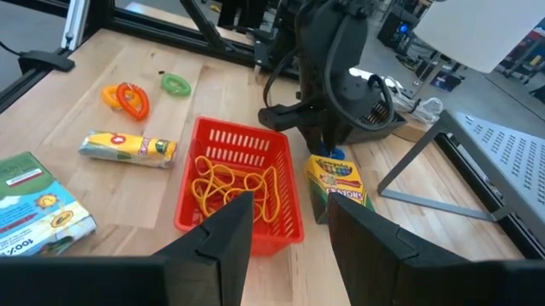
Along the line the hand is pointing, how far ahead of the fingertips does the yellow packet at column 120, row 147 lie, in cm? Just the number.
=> 18.8
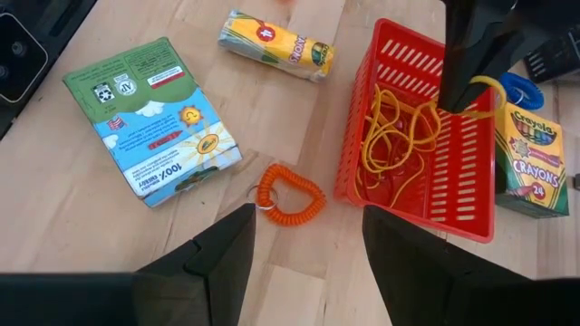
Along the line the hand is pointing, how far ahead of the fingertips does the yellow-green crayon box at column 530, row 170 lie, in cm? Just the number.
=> 15.7
